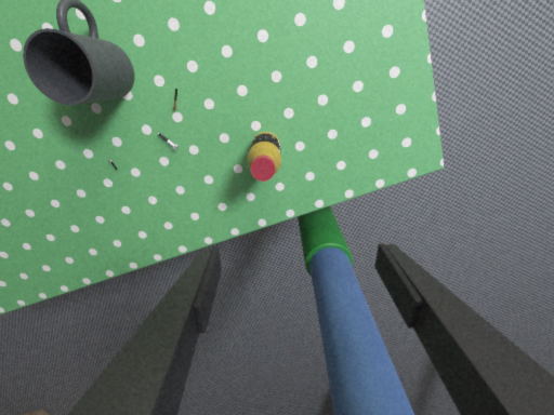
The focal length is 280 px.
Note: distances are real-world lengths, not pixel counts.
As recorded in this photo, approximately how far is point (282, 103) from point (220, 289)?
3.750 ft

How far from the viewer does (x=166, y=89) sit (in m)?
0.42

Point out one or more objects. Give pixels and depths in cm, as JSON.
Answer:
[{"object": "bolt", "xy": [168, 141], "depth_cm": 44.2}, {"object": "bottle", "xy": [264, 155], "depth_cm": 34.2}, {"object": "mug", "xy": [70, 65], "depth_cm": 38.1}]

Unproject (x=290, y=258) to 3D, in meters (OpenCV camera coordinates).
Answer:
(0.063, 0.240, 1.304)

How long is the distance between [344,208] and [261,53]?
885 millimetres

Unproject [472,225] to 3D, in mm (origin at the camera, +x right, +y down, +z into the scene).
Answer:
(865, 79, 1235)

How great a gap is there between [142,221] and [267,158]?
306 mm

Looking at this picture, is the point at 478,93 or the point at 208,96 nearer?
the point at 208,96

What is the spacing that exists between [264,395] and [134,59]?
6.315ft

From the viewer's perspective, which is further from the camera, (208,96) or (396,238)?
(396,238)

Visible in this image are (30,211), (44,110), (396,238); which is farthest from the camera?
(396,238)

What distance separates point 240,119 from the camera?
0.43m

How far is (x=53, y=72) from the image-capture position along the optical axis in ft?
1.15

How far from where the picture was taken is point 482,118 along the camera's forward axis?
1.04 metres

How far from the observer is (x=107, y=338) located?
151.8cm

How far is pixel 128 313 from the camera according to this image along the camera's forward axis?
1443 mm

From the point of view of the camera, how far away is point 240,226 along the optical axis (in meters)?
0.52

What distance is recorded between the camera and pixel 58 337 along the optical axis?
4.961 feet
